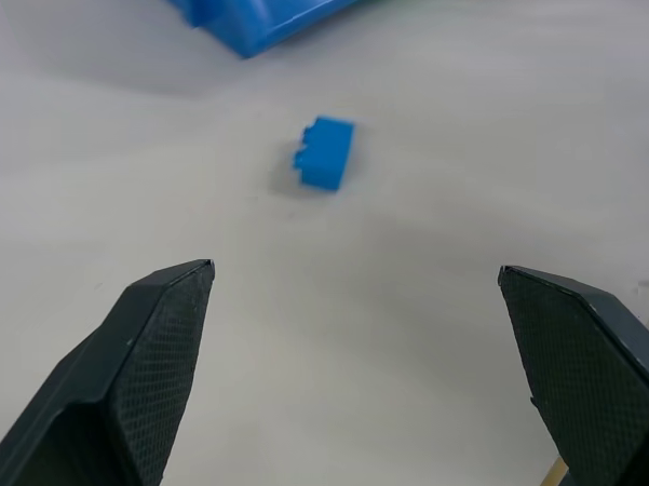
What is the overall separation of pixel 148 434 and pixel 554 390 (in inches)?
2.79

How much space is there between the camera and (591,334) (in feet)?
0.223

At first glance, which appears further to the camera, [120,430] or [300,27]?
[300,27]

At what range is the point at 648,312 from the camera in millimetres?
177

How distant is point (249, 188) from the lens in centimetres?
19.8

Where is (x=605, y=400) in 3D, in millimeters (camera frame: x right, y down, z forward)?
(43, 24, 64)

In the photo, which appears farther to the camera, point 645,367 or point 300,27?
point 300,27

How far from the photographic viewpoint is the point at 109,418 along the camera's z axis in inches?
2.21

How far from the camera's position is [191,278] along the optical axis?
8.7 cm

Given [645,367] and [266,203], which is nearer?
[645,367]

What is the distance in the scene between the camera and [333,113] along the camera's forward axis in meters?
0.226

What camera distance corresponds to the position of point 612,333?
0.211 feet

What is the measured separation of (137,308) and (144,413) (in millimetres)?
16

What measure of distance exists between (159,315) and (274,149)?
0.502 feet

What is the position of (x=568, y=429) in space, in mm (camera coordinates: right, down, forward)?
(42, 32, 73)

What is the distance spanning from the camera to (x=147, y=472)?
0.212 ft

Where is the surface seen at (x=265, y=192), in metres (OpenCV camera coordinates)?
(-0.027, -0.023, 0.196)

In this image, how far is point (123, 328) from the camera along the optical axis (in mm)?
65

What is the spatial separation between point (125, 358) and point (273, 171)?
152 mm

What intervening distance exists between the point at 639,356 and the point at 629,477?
1.8 centimetres

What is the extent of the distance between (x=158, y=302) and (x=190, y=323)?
0.016 m
